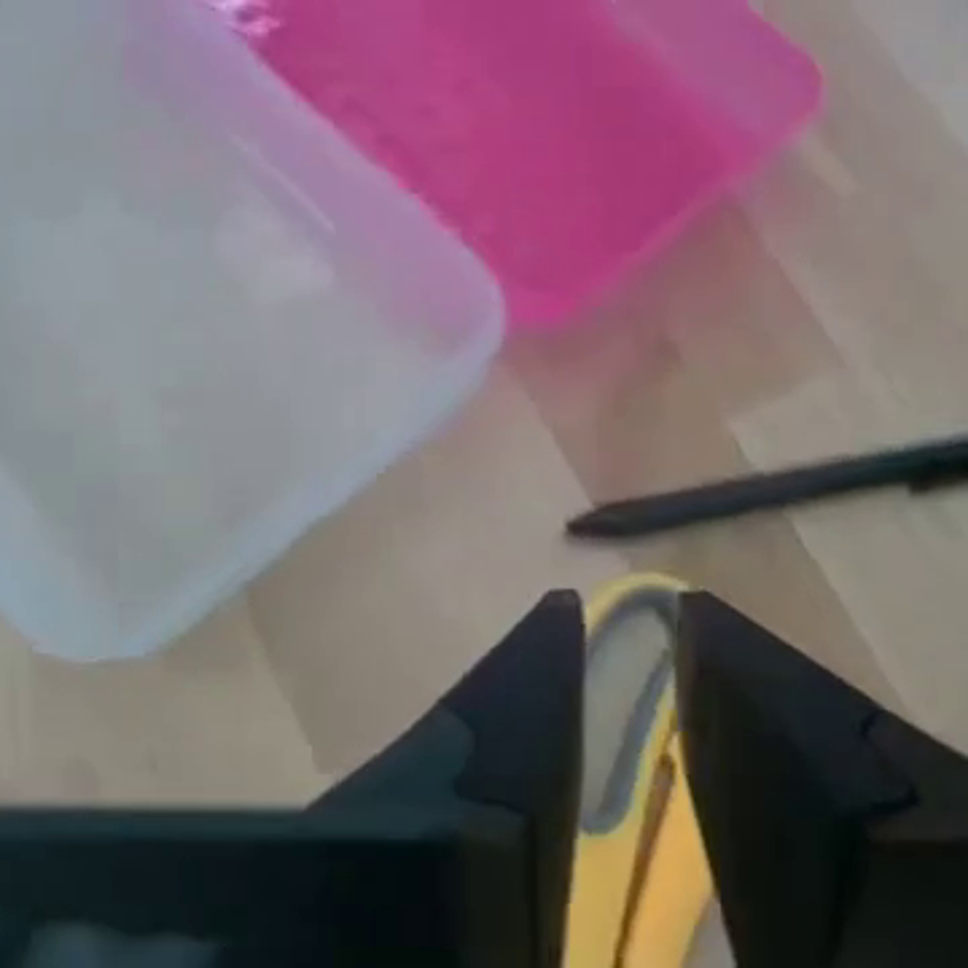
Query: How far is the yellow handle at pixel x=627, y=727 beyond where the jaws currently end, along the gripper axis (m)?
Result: 0.086 meters
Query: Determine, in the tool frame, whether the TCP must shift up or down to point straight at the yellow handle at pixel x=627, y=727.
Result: down
